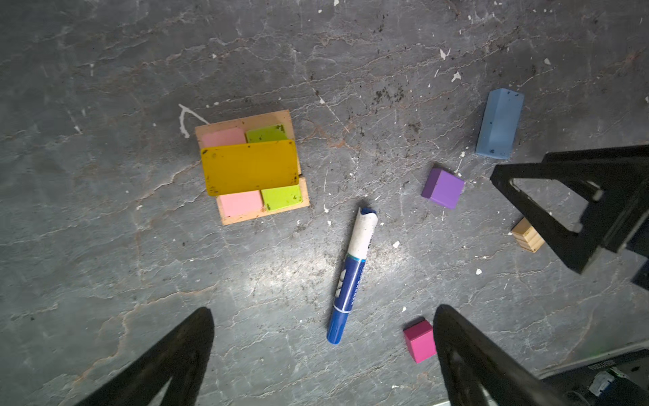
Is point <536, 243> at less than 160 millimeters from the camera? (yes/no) No
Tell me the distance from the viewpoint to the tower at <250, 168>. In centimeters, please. 14.5 centimeters
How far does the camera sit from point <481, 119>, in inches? 9.4 inches
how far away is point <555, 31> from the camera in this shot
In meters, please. 0.241 meters
